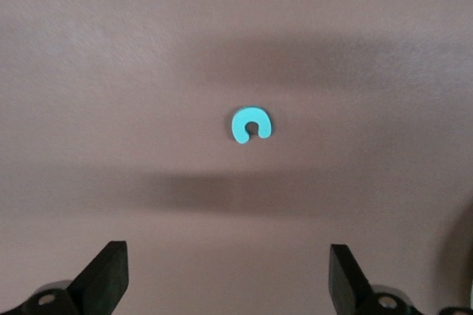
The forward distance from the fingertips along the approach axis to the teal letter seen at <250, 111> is 5.3 cm.
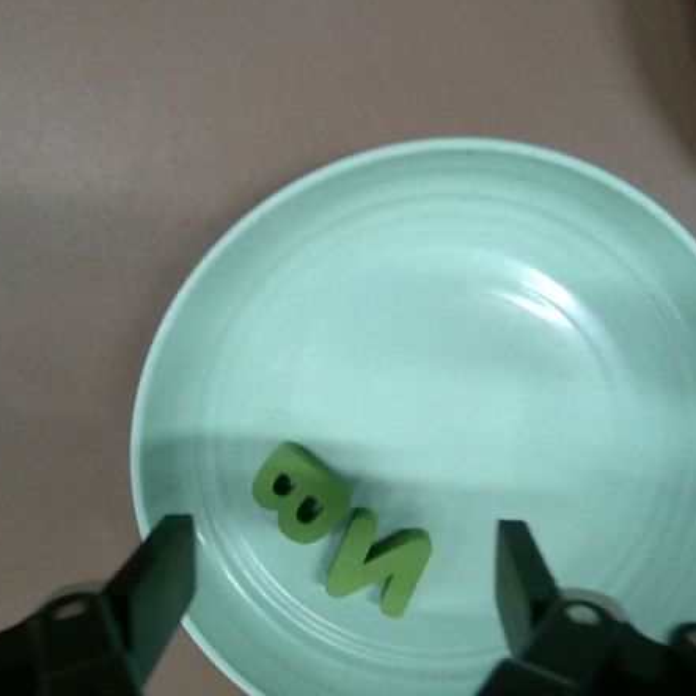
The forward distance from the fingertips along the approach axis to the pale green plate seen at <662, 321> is 3.6 cm.
